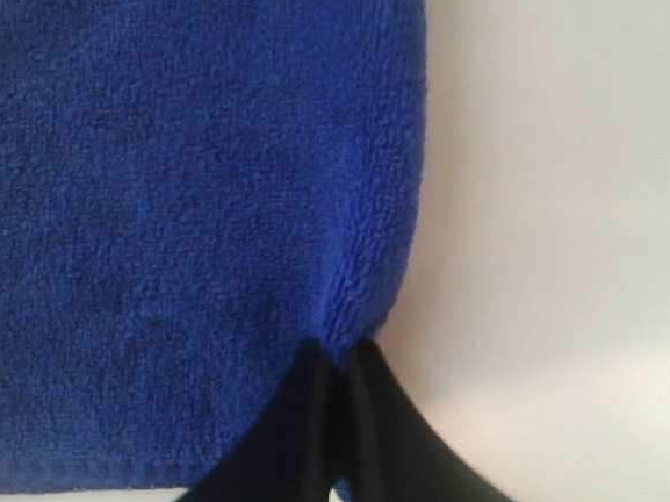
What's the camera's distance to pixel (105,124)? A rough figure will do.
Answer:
Close to 12 cm.
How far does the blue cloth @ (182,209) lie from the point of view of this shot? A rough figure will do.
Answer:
12 cm from the camera.
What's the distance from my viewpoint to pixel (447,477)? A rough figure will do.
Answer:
It's roughly 7 cm from the lens.
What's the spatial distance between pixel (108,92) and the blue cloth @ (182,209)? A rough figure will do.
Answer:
3 cm or so.
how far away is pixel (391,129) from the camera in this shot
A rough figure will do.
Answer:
11 cm from the camera.
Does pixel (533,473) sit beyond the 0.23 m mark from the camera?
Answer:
no
